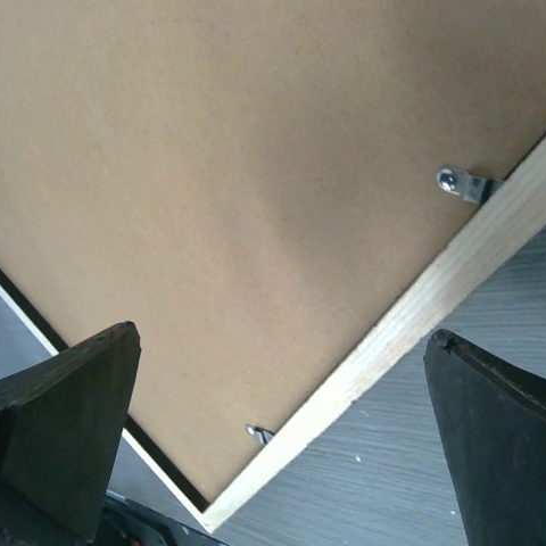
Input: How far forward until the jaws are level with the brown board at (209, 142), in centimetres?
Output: 9.1 cm.
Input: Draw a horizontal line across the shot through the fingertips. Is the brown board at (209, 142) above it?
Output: Yes.
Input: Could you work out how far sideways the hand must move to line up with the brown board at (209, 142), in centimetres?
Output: Roughly 3.0 cm to the left for the brown board at (209, 142).
